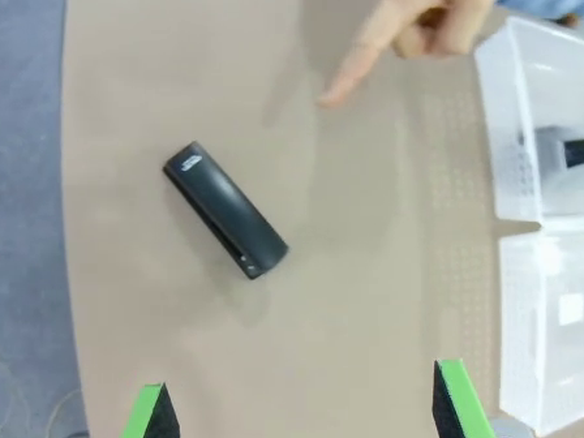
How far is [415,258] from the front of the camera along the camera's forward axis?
0.447m

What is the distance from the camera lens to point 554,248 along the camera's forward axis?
1.672 ft

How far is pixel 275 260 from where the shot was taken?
1.113 feet

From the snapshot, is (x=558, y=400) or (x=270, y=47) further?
(x=558, y=400)

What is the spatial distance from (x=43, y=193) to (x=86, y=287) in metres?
0.975

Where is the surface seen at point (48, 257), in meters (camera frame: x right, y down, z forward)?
(-0.657, 0.097, 1.163)

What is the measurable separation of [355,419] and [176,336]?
0.187 metres

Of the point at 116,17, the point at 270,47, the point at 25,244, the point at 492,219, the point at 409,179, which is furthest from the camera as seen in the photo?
the point at 25,244

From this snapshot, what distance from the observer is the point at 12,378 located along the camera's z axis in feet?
3.569

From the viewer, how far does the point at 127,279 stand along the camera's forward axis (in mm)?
363

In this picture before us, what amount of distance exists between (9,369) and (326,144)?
1145mm

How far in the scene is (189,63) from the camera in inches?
15.35

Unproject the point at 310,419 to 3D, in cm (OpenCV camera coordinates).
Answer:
(1.9, 18.2, 40.5)

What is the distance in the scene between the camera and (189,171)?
344mm

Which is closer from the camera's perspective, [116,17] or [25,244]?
[116,17]

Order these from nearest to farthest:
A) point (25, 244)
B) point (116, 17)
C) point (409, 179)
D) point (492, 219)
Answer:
point (116, 17) → point (409, 179) → point (492, 219) → point (25, 244)

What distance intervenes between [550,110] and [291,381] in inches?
17.56

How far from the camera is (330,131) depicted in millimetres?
426

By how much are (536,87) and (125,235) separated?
493 mm

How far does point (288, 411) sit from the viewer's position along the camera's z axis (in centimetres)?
39.9

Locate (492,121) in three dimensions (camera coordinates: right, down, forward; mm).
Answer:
(217, -107, 476)

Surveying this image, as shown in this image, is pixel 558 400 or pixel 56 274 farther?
pixel 56 274

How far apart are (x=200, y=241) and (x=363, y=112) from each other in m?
0.194
